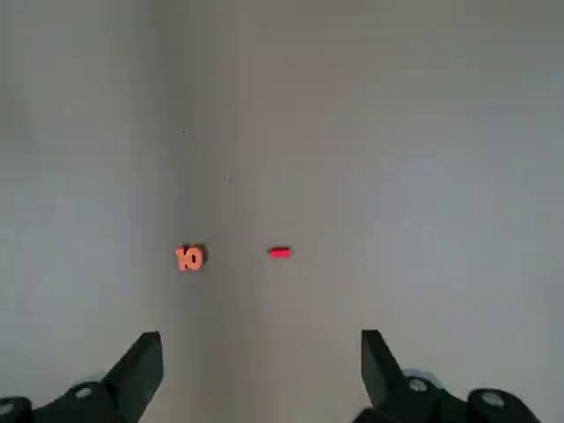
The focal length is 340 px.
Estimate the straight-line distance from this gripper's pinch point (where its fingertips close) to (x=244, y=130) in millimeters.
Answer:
406

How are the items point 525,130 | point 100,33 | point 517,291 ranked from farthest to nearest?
point 517,291 > point 525,130 > point 100,33

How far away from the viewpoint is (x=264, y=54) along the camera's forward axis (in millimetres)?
493

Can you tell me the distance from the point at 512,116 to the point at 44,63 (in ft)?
2.303

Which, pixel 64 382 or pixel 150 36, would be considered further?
pixel 64 382

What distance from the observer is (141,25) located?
0.479 meters

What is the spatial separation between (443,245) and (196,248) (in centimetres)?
40.6

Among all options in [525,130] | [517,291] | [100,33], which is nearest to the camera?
[100,33]

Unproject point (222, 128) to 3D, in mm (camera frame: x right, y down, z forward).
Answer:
(-92, -128, 515)

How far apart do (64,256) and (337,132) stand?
1.574 ft

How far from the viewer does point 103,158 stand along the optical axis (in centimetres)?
51.8

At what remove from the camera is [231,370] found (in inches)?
23.97

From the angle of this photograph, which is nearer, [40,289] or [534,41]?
[534,41]

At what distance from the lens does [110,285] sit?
0.563 metres

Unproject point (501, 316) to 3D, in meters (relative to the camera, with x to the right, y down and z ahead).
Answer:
(0.389, 0.185, 0.602)

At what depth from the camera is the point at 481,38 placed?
0.496 meters

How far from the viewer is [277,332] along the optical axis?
0.595 meters

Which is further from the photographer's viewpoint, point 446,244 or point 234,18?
point 446,244

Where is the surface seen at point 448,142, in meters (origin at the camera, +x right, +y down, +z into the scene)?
(0.258, -0.111, 0.530)

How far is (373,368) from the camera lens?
0.382 ft

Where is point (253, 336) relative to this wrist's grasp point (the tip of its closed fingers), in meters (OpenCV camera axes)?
(-0.044, 0.161, 0.439)

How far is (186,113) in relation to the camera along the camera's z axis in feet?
1.666

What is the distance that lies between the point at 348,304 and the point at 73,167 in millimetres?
495

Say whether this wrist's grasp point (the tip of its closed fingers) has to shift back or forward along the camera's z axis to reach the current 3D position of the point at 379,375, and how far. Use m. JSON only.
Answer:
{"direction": "back", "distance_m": 0.048}

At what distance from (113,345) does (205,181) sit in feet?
1.102

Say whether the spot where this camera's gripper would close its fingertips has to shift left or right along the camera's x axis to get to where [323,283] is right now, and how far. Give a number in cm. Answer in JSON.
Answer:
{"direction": "right", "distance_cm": 7.7}

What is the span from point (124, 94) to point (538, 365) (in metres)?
0.847
